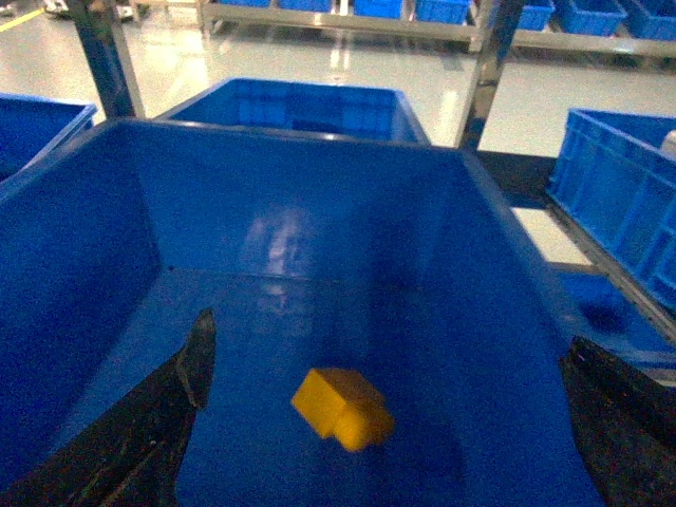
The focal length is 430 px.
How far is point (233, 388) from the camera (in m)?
0.371
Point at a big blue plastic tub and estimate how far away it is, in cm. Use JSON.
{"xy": [381, 259], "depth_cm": 47.7}
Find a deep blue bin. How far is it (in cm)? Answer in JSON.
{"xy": [367, 113], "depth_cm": 80.5}
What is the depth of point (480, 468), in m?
0.290
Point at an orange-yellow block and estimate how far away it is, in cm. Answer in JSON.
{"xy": [336, 400], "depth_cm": 28.7}
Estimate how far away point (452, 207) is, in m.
0.408
